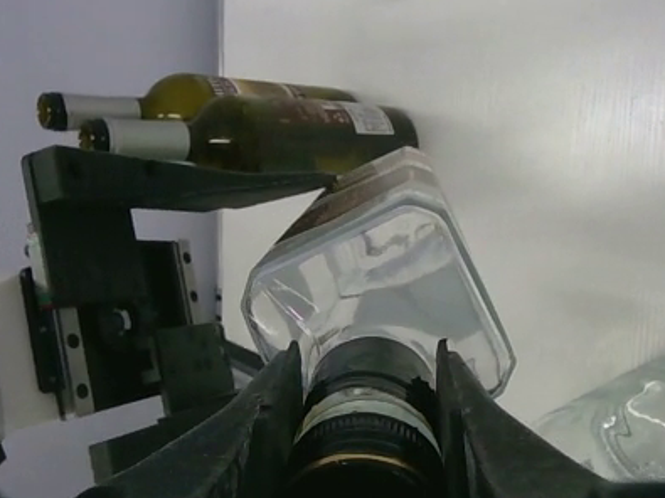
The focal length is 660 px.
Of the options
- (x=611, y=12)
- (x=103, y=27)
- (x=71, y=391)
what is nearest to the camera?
(x=71, y=391)

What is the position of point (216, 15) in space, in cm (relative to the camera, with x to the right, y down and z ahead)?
(-15.2, -30.8, 90.1)

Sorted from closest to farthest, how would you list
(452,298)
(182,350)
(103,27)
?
(452,298) → (182,350) → (103,27)

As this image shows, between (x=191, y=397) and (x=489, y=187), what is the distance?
0.342 metres

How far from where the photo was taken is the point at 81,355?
26.9 cm

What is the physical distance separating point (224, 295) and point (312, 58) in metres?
0.348

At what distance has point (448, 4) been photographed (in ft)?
1.893

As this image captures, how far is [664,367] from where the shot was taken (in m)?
0.457

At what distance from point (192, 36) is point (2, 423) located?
2.423 ft

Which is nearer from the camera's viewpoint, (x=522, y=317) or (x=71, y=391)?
(x=71, y=391)

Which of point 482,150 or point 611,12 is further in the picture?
point 482,150

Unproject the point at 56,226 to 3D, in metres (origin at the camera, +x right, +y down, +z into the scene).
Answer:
(-0.107, -0.009, 0.268)

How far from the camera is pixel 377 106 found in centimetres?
61.1

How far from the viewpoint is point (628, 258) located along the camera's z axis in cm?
47.1

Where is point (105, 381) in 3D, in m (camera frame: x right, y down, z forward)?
(-0.092, 0.054, 0.278)

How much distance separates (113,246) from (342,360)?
18.4 cm

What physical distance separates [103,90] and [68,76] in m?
0.042

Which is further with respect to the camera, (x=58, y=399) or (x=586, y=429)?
(x=586, y=429)

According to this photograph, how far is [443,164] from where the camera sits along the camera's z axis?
597mm

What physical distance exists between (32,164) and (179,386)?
0.373 feet

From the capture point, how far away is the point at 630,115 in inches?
18.16

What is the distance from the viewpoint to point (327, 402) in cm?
10.6

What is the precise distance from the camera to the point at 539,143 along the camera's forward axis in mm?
520
